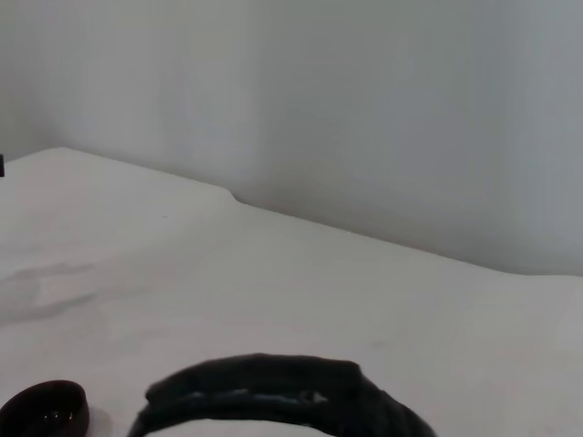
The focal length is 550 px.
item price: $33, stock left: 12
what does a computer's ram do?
holds data for short-term use
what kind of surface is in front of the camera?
it's a plain white surface with a few soft shadows on it.
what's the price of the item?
$33
What is the distance between the camera and the spot at pixel 187,290 (centimeters)?
Roughly 50.2 centimeters
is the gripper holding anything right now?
it doesn't look like it's holding anything that can be seen.
Does the pale grey-white wall at 364,109 sit beyond the 30 centimeters mark from the camera?
Yes
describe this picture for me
a mostly bare white surface in front of a pale wall, with a dark round object at the lower left and a shiny black shape at the bottom edge.
the spot at pixel 464,299 further from lens than the spot at pixel 389,133
No
